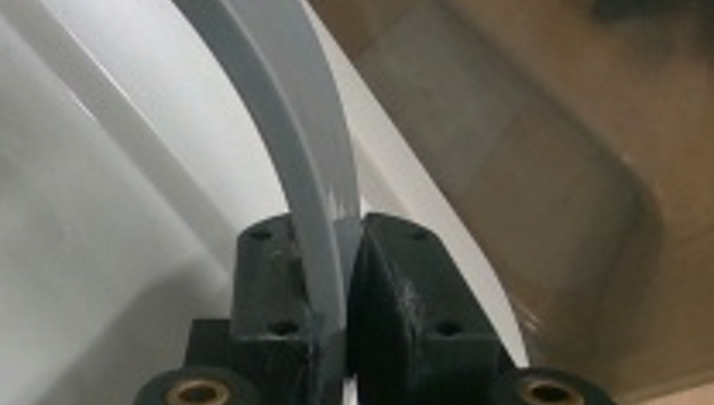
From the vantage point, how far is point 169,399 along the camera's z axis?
0.071 meters

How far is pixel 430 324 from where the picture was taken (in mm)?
81

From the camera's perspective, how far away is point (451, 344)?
0.256 ft

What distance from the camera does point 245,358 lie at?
0.079 m

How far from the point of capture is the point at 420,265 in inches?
3.69

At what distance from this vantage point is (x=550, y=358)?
9.22 inches

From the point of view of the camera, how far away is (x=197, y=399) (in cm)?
7.3

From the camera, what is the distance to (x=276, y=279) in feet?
0.304
